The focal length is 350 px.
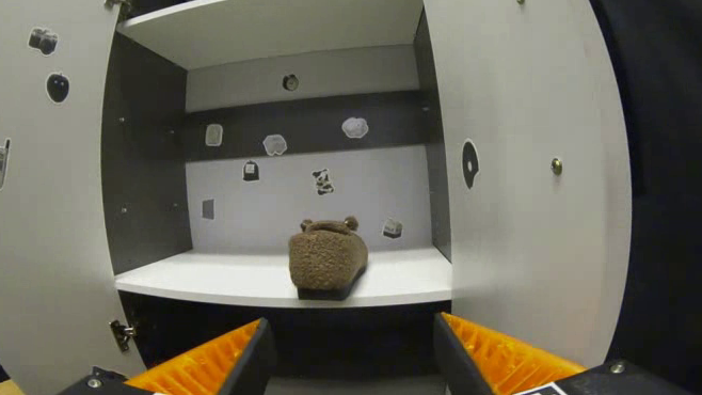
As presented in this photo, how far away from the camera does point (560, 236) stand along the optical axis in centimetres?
13.5

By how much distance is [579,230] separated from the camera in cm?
11.8

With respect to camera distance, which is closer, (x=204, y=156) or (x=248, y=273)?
(x=248, y=273)

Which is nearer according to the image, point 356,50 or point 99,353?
point 99,353

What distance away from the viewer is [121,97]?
42.9 centimetres

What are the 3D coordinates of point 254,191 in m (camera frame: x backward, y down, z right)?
(-0.691, -0.011, -0.201)

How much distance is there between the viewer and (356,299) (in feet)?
1.245

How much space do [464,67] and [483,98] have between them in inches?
2.03

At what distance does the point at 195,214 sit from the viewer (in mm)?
698

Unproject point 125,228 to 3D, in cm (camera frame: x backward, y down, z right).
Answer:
(-46.0, 6.8, -36.0)

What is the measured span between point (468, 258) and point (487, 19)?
8.91 inches

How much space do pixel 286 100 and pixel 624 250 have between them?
66.9 centimetres

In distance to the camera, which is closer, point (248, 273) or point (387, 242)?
point (248, 273)

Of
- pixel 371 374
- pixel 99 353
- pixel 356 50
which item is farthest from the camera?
pixel 356 50

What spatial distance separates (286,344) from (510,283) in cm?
54.1

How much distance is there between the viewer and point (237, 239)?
70.2 cm

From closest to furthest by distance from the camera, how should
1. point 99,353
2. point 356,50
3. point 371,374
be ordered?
point 99,353 → point 371,374 → point 356,50

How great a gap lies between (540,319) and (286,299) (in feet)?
0.991

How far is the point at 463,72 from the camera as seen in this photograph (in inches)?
10.01

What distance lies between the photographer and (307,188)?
0.687 meters

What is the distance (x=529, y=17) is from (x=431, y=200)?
548 millimetres

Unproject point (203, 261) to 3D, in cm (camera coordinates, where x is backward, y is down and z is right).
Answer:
(-58.8, 14.1, -27.4)

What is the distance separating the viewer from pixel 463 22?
226 mm
